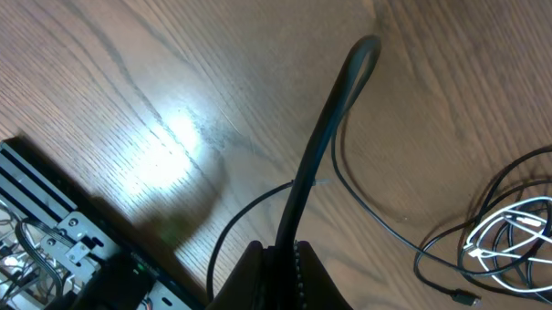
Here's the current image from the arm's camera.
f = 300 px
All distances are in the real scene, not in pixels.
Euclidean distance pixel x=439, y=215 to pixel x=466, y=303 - 14.3 cm
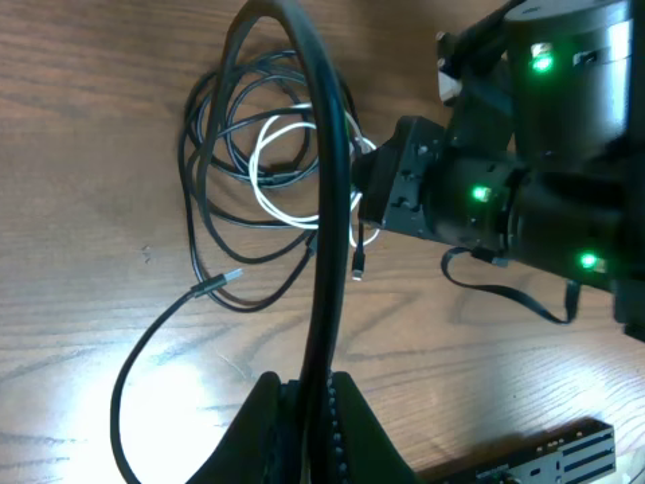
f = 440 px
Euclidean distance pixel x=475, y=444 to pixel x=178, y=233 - 39.8 cm
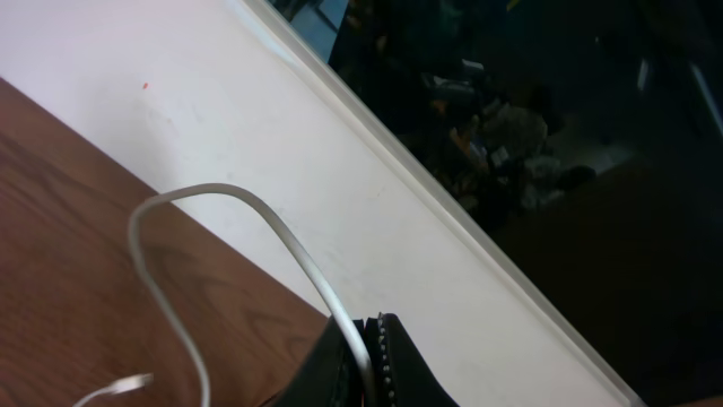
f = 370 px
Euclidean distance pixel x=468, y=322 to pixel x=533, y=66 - 191.7 cm
